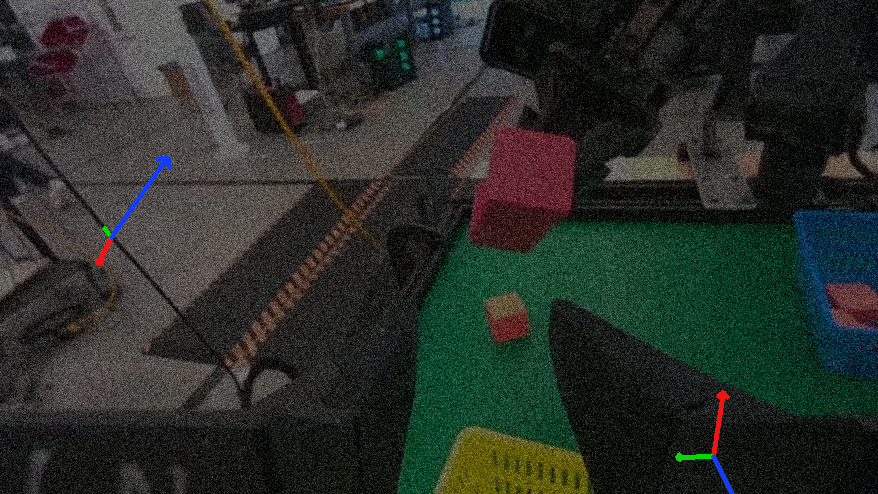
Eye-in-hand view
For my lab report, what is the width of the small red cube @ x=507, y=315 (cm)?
Looks like 3.6 cm.
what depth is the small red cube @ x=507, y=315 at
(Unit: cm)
Approximately 38.7 cm.
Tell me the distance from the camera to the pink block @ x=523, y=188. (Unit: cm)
Depth: 15.7 cm.
